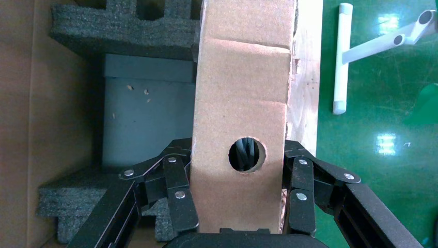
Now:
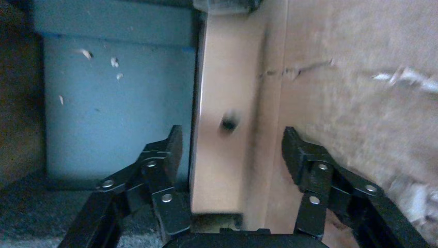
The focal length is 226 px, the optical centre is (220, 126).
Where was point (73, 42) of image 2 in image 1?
[122, 81]
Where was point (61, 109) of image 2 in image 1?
[113, 121]
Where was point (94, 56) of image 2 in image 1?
[134, 89]
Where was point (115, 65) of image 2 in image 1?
[147, 94]
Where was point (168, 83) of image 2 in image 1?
[178, 104]
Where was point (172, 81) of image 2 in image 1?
[181, 103]
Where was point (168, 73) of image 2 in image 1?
[178, 98]
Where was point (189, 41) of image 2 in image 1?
[191, 78]
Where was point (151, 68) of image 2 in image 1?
[168, 95]
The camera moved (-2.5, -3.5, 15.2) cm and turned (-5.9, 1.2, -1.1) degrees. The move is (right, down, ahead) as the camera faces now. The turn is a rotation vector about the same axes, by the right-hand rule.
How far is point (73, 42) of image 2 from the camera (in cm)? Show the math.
Same point in image 1: (122, 81)
Lens distortion: small
With the camera's turn undone = (122, 81) rotated by (5.9, -1.2, 1.1) degrees = (115, 54)
Disparity in x = 115 − 73 = 42 px
Pixels from centre = 115 − 220 = -105 px
Depth = (focal length × move right − pixels from centre × move ahead) ÷ disparity = (226 × (-2.5) − (-105) × 15.2) ÷ 42 = (-565 − (-1596)) ÷ 42 = 1031 ÷ 42 = 24.5 cm
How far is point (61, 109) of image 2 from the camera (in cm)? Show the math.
Same point in image 1: (113, 121)
Lens distortion: small
With the camera's turn undone = (113, 121) rotated by (5.9, -1.2, 1.1) degrees = (107, 95)
Disparity in x = 107 − 61 = 46 px
Pixels from centre = 107 − 220 = -113 px
Depth = (focal length × move right − pixels from centre × move ahead) ÷ disparity = (226 × (-2.5) − (-113) × 15.2) ÷ 46 = (-565 − (-1717.6)) ÷ 46 = 1152.6 ÷ 46 = 25.1 cm
